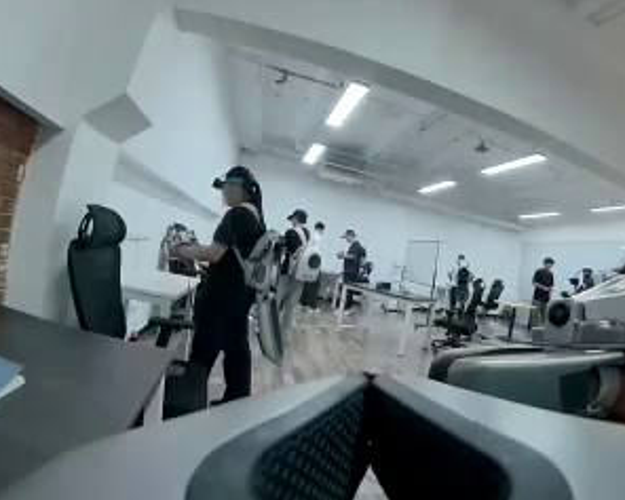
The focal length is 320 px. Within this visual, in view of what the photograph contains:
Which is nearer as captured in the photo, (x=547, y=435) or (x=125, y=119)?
(x=547, y=435)

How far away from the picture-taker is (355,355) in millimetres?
3641

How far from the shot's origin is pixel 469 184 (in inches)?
167.18

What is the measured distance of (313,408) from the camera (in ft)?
0.283

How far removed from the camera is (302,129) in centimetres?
457.6

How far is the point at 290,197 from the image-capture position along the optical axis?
16.103 ft

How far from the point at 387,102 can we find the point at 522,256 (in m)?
3.364

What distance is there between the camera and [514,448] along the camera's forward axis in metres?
0.057

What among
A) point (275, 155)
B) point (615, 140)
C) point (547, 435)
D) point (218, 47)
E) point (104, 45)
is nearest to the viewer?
point (547, 435)

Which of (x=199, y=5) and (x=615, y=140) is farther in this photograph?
(x=615, y=140)

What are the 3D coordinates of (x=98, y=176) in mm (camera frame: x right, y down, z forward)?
(-1001, -324, 1357)

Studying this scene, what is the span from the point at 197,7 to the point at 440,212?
14.189 ft

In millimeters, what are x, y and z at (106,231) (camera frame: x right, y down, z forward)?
(-845, -68, 1230)

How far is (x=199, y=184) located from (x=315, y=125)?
188.3cm

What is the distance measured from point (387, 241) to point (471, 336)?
6.290 feet

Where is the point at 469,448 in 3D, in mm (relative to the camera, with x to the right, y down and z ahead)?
(35, 48, 63)

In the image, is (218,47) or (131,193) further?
(218,47)

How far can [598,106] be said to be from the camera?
1.711 metres

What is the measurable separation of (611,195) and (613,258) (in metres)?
0.973

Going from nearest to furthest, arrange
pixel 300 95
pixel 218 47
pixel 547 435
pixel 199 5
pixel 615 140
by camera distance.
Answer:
pixel 547 435 → pixel 199 5 → pixel 615 140 → pixel 218 47 → pixel 300 95

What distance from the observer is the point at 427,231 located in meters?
4.825

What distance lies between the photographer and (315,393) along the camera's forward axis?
3.74 inches

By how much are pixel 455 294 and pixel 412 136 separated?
7.680 feet
